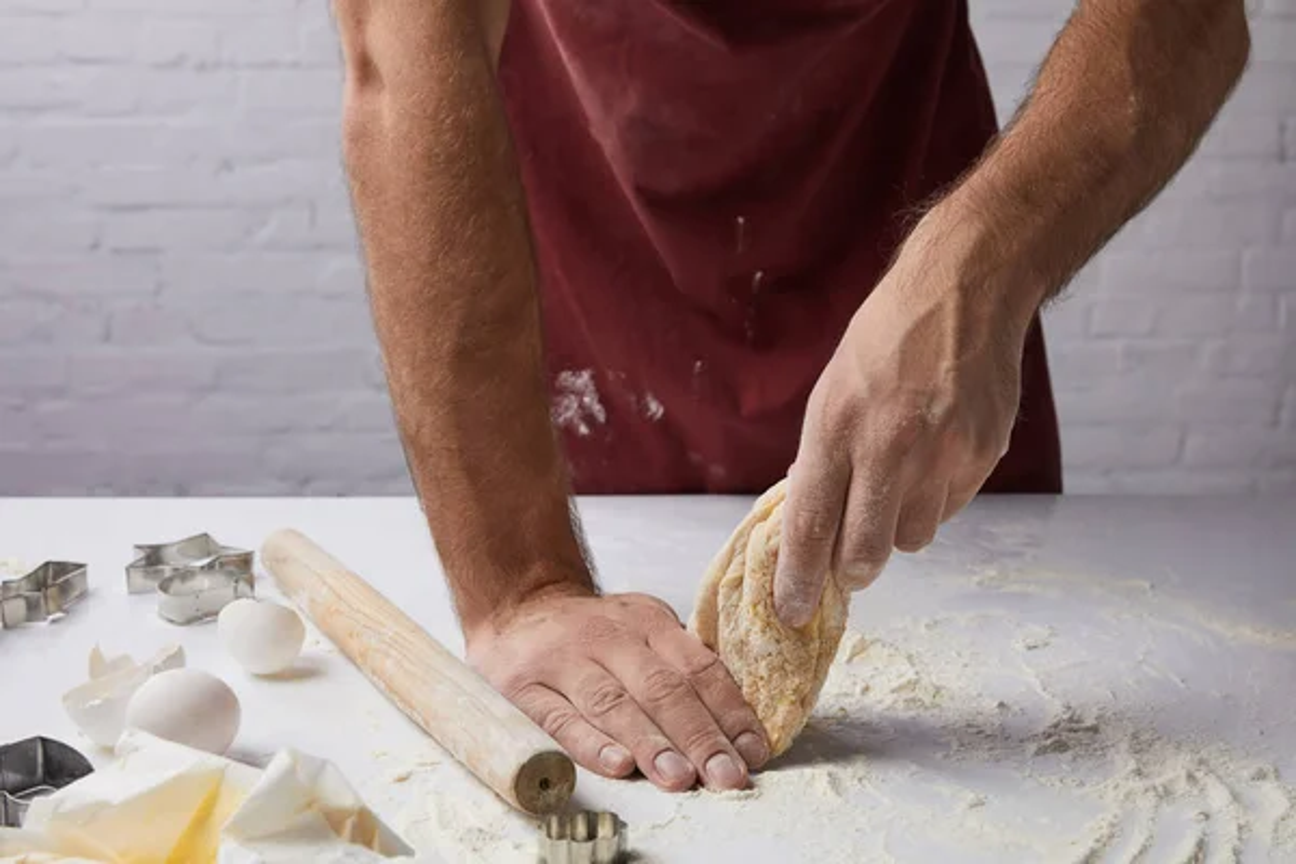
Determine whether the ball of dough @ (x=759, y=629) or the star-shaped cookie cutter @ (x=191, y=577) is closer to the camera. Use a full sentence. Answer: Checking the ball of dough @ (x=759, y=629) against the star-shaped cookie cutter @ (x=191, y=577), the one with less depth is the ball of dough.
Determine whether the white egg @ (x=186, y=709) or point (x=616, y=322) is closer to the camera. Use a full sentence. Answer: Checking the white egg @ (x=186, y=709) against point (x=616, y=322), the one with less depth is the white egg @ (x=186, y=709).
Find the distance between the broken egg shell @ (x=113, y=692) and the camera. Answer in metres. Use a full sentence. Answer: As far as I can tell, the broken egg shell @ (x=113, y=692) is 1.31 m from the camera.
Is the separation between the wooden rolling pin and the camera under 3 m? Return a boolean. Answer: true
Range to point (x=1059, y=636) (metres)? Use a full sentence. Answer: The camera is separated from point (x=1059, y=636) by 1.48 m.
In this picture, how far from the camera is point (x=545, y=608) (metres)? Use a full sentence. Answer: The camera sees point (x=545, y=608) at a depth of 1.39 m.
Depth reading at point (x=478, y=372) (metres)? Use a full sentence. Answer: Point (x=478, y=372) has a depth from the camera of 1.44 m.
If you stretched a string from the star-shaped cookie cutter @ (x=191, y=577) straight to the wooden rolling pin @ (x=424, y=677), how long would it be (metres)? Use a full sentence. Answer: The estimated distance from the wooden rolling pin @ (x=424, y=677) to the star-shaped cookie cutter @ (x=191, y=577) is 0.28 m.
